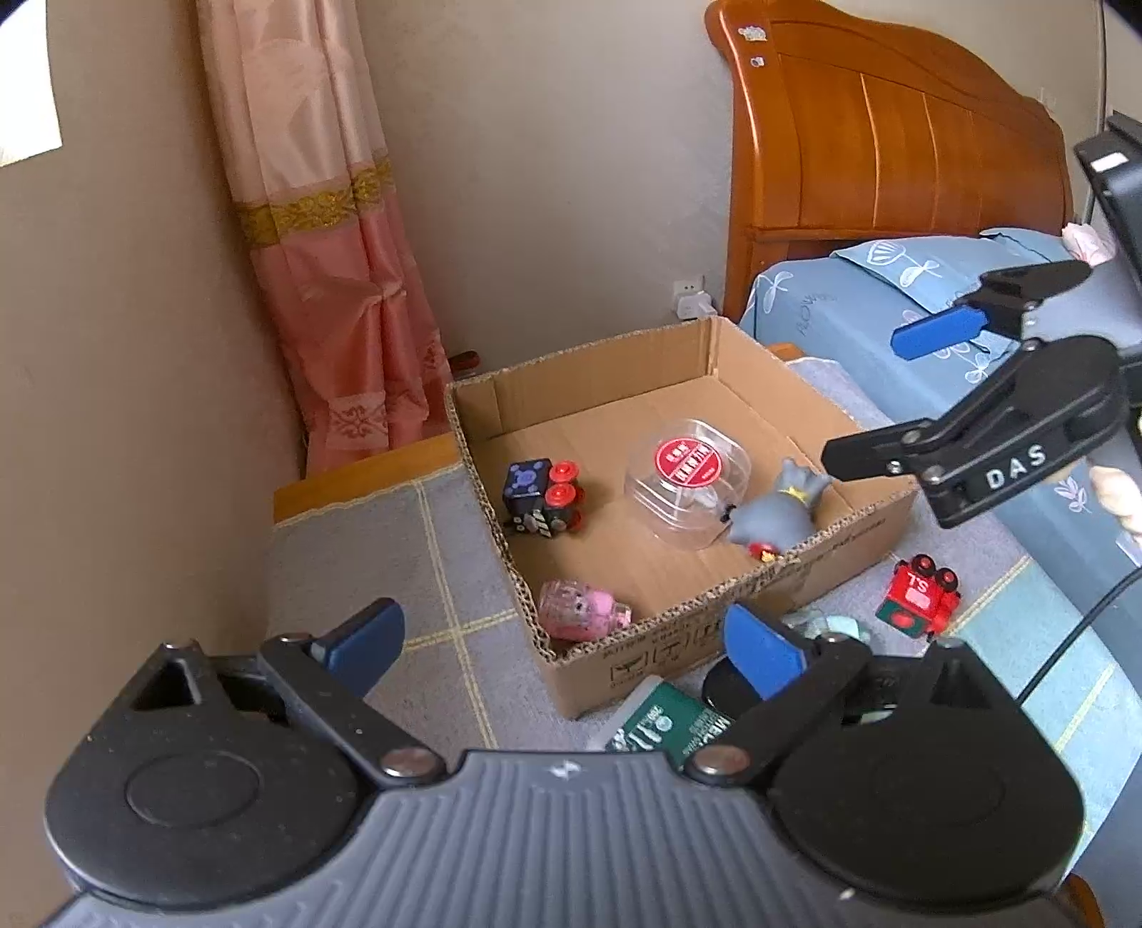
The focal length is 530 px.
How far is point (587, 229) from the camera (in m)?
1.041
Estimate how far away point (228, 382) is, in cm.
50.0
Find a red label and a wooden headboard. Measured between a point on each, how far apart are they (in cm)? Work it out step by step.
Red label: pixel (687, 462), depth ≈ 33.5 cm
Wooden headboard: pixel (866, 130), depth ≈ 86.6 cm
Difference across the image ≈ 98.4 cm
Depth difference = 86.6 - 33.5 = 53.1 cm
Straight-line distance = sqrt(difference across the image^2 + depth difference^2) = sqrt(98.4^2 + 53.1^2) = 111.8 cm
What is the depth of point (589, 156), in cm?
93.3
